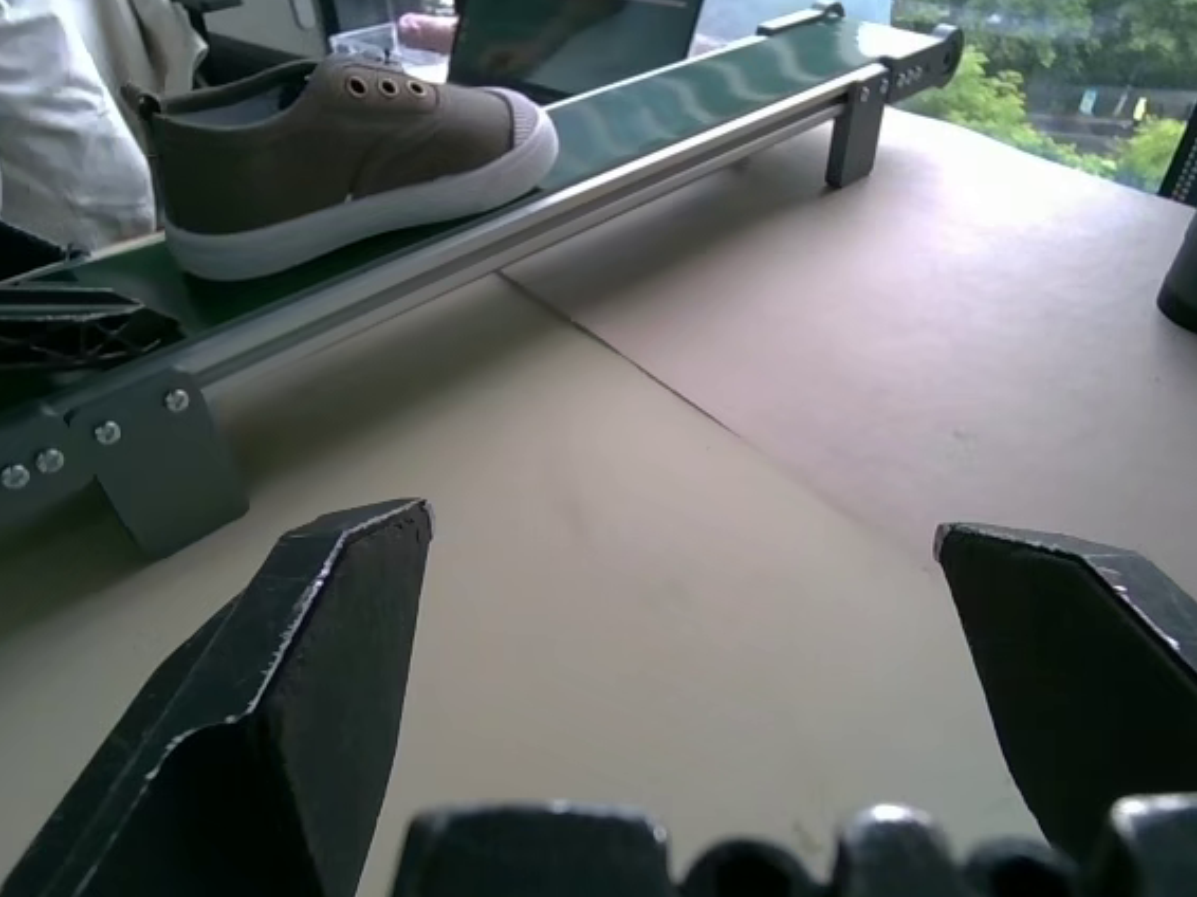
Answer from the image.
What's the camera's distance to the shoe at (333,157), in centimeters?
28 centimeters.
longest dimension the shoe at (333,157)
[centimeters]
14 centimeters.
